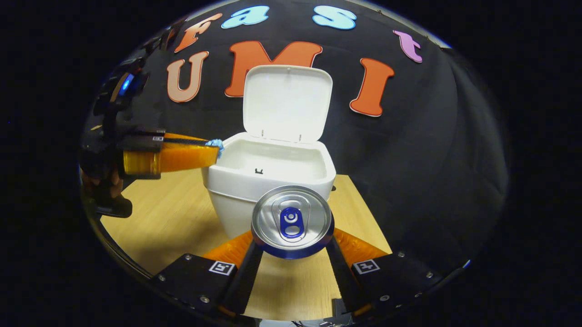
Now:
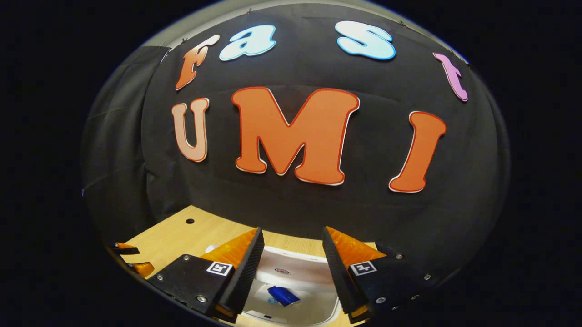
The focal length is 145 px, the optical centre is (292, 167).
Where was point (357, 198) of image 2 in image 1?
hidden
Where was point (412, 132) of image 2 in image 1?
[363, 71]
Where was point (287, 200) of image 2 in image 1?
hidden
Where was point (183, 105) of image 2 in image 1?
[181, 60]
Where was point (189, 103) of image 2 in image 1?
[188, 57]
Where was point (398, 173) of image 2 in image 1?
[356, 97]
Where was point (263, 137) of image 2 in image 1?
hidden
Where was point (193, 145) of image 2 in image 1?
[185, 88]
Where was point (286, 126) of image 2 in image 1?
[269, 61]
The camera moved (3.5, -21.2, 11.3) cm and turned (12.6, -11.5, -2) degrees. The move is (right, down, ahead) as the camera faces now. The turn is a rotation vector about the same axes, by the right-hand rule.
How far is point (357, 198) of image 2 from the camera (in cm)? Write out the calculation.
Match in image 1: hidden, so can't triangulate
Depth by eye ≈ 42.2 cm
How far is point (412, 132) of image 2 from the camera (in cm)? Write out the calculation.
Match in image 1: (363, 71)
Lens distortion: too large to triangulate
Depth by eye ≈ 29.1 cm
